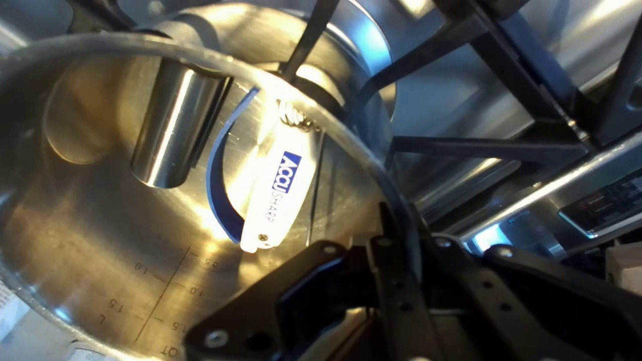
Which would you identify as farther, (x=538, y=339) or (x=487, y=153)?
(x=487, y=153)

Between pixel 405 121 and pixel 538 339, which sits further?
pixel 405 121

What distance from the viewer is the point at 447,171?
10.80 inches

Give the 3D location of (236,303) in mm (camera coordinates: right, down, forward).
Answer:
(-22, 31, 95)

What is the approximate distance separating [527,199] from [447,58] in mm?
109

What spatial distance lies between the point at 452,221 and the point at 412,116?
8.6cm

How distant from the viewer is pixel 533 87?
21.3 centimetres

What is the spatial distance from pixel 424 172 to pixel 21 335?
56.9cm

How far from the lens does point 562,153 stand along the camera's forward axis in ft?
0.690

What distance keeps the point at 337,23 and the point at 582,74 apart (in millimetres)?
157

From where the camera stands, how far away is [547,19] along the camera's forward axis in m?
0.223

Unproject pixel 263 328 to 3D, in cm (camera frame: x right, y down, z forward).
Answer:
(-1.4, 3.5, 8.8)

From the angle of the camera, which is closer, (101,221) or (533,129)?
(101,221)

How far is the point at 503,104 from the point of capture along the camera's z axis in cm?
25.9

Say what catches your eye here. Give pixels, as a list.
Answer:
- white sharpener [278,186]
- steel cylinder [168,130]

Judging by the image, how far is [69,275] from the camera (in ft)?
0.626

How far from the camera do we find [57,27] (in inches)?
10.56

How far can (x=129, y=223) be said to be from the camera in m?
0.219
